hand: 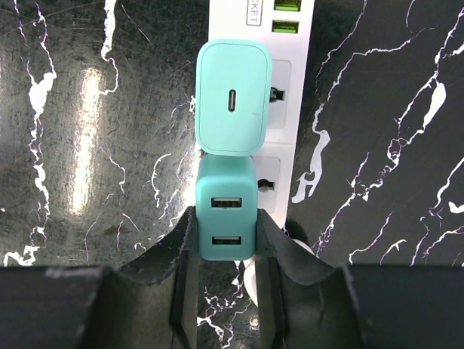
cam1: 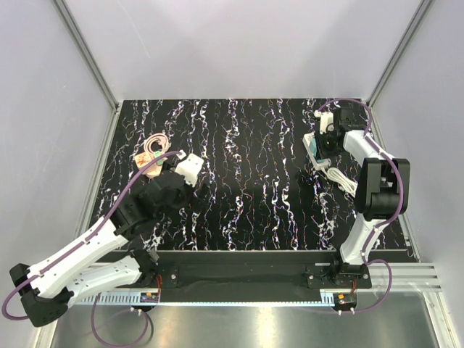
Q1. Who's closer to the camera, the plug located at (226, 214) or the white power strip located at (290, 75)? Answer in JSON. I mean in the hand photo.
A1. {"result": "plug"}

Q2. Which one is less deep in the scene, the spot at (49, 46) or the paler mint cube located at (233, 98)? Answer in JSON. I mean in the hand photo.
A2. {"result": "paler mint cube located at (233, 98)"}

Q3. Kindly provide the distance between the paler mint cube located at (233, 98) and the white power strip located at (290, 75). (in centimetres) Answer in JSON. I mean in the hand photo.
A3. {"result_cm": 5.0}

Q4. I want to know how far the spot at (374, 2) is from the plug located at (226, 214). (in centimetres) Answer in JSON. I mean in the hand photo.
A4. {"result_cm": 14.3}

